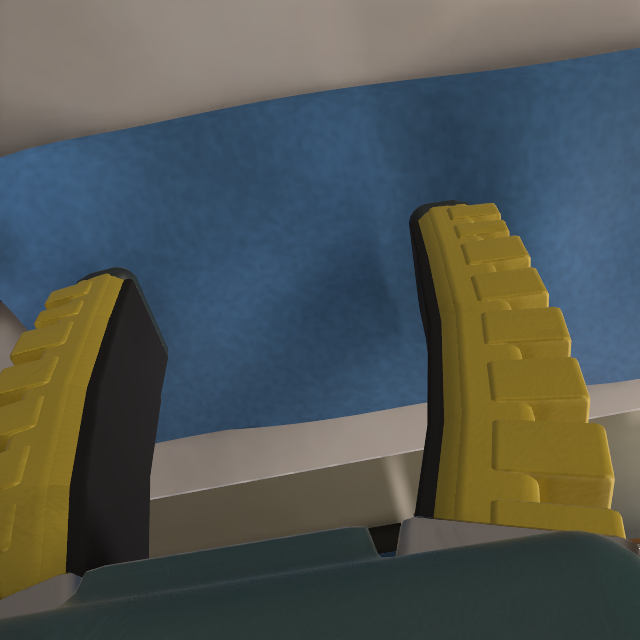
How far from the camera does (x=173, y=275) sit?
0.16 meters

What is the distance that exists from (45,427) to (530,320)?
0.08m

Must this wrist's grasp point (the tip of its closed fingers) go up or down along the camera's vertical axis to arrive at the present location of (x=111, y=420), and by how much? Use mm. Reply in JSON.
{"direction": "down", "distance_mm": 24}

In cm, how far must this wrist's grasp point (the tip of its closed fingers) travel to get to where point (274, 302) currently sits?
2.7

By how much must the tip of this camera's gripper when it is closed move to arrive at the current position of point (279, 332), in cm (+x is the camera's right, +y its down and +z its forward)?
(-0.3, 1.0, 3.1)

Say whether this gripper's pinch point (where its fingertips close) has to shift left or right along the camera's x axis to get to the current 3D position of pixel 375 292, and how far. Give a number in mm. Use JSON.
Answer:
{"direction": "right", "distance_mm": 26}

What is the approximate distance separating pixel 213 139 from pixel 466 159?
6.6cm

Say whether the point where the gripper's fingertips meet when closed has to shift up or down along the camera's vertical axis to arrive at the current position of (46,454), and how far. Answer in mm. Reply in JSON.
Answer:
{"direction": "down", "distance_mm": 27}

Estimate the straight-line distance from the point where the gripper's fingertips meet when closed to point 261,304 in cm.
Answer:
2.8

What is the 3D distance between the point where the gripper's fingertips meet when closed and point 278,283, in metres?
0.03

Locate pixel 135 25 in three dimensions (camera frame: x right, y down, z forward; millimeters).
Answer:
(-46, -74, 141)

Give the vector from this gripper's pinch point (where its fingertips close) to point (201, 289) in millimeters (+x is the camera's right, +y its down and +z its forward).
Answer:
(-24, -3, 22)

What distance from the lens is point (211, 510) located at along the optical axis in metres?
1.41

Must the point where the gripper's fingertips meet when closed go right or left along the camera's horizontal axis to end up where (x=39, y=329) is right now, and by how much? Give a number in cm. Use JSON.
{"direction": "left", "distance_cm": 4.9}

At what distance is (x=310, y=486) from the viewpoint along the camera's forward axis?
1.37m

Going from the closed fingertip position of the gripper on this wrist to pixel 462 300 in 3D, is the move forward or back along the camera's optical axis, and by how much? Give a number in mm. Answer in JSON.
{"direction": "back", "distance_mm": 43}

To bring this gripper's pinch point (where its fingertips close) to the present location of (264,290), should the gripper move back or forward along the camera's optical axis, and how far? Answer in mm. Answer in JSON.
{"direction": "forward", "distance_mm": 25}

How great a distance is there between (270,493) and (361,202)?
4.329ft

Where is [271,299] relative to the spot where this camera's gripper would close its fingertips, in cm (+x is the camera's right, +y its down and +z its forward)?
(-0.5, 0.0, 2.6)

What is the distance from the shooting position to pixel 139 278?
0.530 ft
